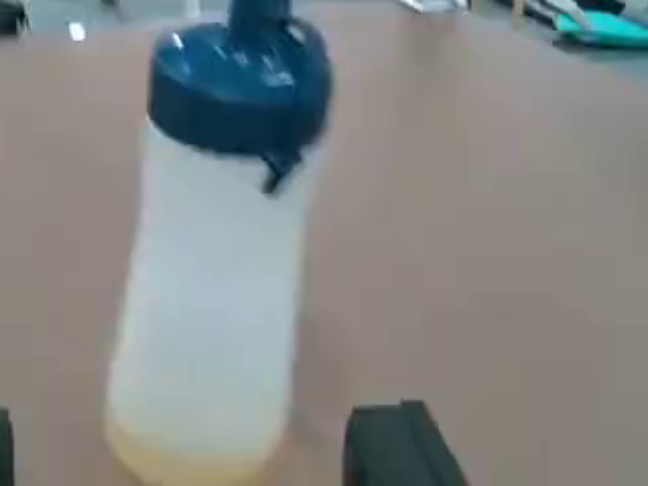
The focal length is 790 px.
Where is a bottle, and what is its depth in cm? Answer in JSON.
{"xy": [198, 395], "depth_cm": 26.2}
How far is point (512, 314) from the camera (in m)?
0.390
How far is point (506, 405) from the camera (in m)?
0.337
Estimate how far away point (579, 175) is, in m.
0.521
